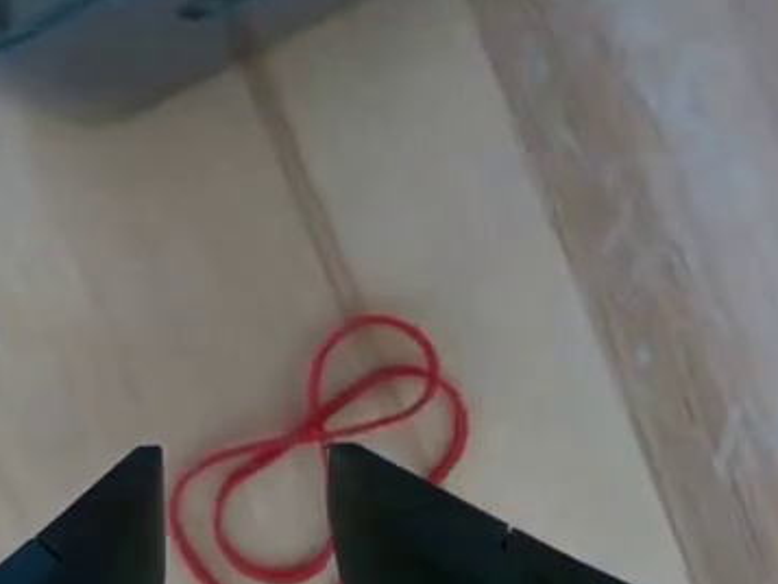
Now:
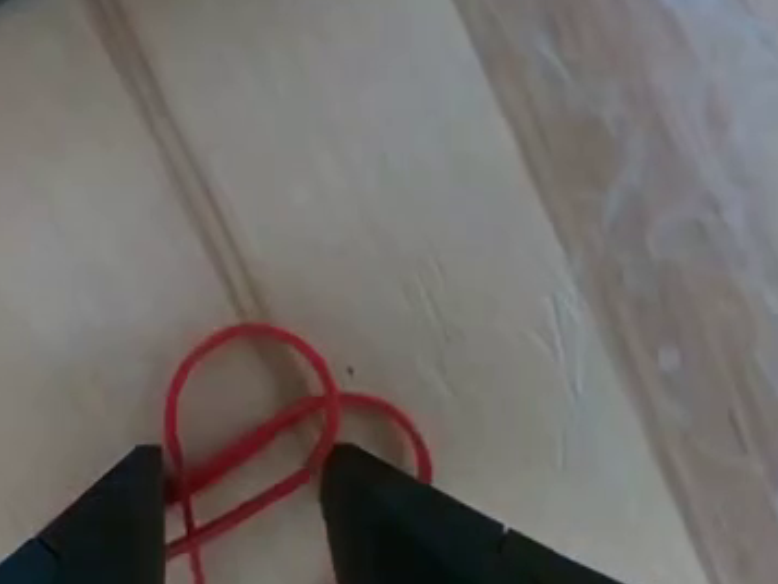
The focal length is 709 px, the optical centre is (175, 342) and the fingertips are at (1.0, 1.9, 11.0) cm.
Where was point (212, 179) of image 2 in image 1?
[332, 222]
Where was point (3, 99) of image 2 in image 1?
[184, 154]
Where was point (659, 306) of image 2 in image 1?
[638, 318]
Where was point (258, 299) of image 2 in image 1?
[359, 307]
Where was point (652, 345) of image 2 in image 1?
[633, 345]
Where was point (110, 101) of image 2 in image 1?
[260, 157]
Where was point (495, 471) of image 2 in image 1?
[518, 429]
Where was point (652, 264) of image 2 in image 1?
[635, 289]
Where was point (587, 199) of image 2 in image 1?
[590, 241]
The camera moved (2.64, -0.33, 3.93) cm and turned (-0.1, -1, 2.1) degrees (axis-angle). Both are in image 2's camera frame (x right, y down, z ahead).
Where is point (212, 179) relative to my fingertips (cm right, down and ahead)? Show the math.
In image 1: (332, 222)
Lens distortion: small
Without the rotation = (332, 222) rotated by (0.1, 1, -2.1) degrees = (341, 214)
Disparity in x = 341 - 212 = 129 px
Pixels from centre = 341 - 175 = 166 px
Depth = (focal length * move right - pixels from centre * move ahead) / disparity = (709 * 2.64 - 166 * 3.93) / 129 = (1871.76 - 652.38) / 129 = 1219.38 / 129 = 9.5 cm
Right of the camera = (x - centre x) * depth / focal length = (212 - 175) * 9.5 / 709 = 0.5 cm
Down from the camera = (y - centre y) * depth / focal length = (179 - 342) * 9.5 / 709 = -2.2 cm
Offset = (right, down, depth) - fingertips = (0.5, -2.2, 9.5) - (1.0, 1.9, 11.0) = (-0.5, -4.1, -1.5) cm
Between the fingers? no
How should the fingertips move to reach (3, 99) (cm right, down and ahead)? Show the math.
In image 1: (184, 154)
Lens distortion: small
Without the rotation = (184, 154) rotated by (0.1, 1, -2.1) degrees = (189, 152)
Disparity in x = 189 - 3 = 186 px
Pixels from centre = 189 - 175 = 14 px
Depth = (focal length * move right - pixels from centre * move ahead) / disparity = (709 * 2.64 - 14 * 3.93) / 186 = (1871.76 - 55.02) / 186 = 1816.74 / 186 = 9.8 cm
Right of the camera = (x - centre x) * depth / focal length = (3 - 175) * 9.8 / 709 = -2.4 cm
Down from the camera = (y - centre y) * depth / focal length = (99 - 342) * 9.8 / 709 = -3.4 cm
Offset = (right, down, depth) - fingertips = (-2.4, -3.4, 9.8) - (1.0, 1.9, 11.0) = (-3.4, -5.3, -1.2) cm
Between the fingers? no
